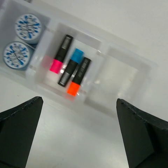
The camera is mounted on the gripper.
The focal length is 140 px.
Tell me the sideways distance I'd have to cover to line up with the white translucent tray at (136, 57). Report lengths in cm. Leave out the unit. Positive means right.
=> 11.8
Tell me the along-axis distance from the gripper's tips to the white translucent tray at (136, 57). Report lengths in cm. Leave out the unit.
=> 15.2
